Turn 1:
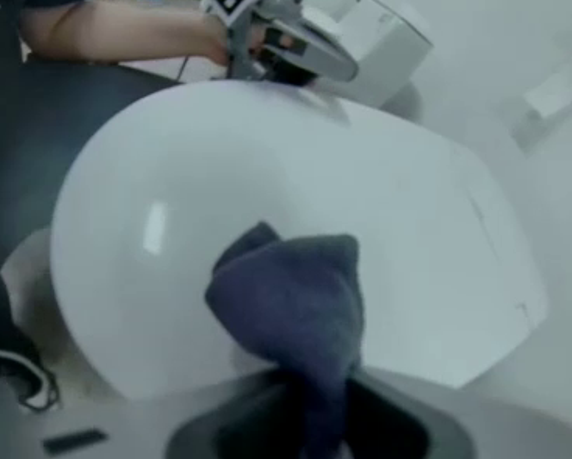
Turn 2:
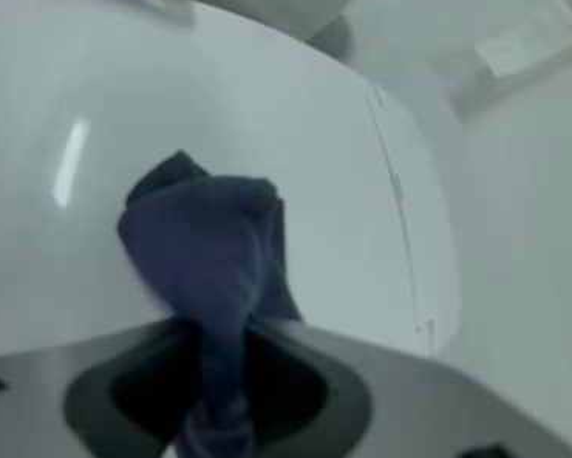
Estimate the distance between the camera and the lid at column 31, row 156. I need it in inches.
2.7 inches
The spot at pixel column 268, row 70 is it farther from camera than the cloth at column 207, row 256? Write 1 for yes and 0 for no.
1
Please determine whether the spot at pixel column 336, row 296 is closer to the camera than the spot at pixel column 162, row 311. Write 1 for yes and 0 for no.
0
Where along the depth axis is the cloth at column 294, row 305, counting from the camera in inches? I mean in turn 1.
4.0 inches
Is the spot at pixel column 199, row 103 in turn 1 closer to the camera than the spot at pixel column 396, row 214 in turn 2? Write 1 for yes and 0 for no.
1
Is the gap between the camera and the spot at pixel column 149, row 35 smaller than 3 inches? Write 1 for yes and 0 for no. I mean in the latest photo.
0
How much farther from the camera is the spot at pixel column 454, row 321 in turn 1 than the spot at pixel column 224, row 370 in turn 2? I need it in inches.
3.7 inches
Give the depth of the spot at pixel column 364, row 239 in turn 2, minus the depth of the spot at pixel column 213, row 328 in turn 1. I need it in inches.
3.4 inches
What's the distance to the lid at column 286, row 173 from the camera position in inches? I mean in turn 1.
8.3 inches
